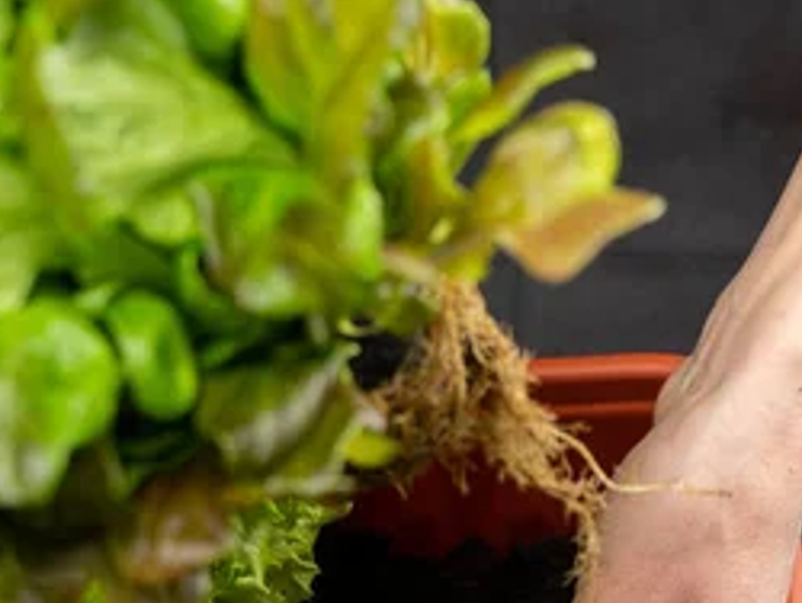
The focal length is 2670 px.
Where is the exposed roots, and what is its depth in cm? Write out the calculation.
Position in the image: (489, 418)
Edges: (415, 344), (598, 553)
Size in the image = √((598 - 415)² + (553 - 344)²) = 278 px
Physical size ≈ 7.4 cm
Distance from the camera = focal length · physical size / size in the image = 2670 · 7.4 / 278 = 71.1 cm
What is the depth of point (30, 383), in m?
0.58
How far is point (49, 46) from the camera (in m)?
0.57
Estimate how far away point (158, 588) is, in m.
0.61
